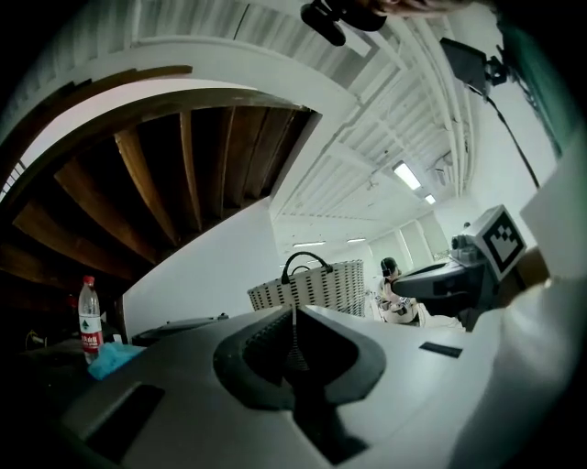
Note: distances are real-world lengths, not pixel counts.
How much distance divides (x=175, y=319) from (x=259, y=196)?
1.731m

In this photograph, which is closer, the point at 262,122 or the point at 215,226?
the point at 262,122

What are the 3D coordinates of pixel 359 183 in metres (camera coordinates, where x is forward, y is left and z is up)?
(2.272, -1.239, 0.946)

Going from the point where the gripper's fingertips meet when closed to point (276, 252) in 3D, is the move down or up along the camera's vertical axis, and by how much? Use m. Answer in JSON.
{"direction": "down", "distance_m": 0.169}

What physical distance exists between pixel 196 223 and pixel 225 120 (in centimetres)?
93.5

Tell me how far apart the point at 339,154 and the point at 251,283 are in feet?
5.824

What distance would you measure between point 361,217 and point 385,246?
3219mm

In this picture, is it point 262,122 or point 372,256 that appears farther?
point 372,256

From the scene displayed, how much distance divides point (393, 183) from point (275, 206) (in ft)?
7.272

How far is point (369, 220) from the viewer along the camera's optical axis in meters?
3.943

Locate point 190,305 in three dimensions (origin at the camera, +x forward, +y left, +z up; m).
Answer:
(1.072, 0.982, -0.680)

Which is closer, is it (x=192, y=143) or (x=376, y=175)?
(x=192, y=143)

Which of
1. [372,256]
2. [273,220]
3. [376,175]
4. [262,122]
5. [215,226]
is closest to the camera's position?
[262,122]

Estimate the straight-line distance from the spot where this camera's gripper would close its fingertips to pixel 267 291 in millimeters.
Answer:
305

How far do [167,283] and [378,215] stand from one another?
4840 mm

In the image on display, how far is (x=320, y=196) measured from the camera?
7.987ft

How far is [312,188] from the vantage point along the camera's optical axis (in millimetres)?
2172

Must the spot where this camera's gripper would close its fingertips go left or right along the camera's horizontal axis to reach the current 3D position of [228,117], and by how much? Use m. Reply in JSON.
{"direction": "left", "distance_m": 0.351}

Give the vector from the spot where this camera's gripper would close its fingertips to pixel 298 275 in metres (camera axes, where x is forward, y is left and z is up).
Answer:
(0.260, -0.010, -0.056)

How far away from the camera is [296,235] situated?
3857 millimetres

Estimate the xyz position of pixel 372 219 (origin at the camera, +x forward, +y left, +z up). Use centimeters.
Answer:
(395.6, -254.4, 50.8)

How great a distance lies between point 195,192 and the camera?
0.938 m

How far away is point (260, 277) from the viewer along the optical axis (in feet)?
5.109

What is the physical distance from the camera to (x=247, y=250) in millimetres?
1577

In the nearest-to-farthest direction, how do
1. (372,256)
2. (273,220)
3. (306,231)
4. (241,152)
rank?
1. (241,152)
2. (273,220)
3. (306,231)
4. (372,256)

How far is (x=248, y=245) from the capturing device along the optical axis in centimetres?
160.1

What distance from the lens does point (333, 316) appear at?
0.082 m
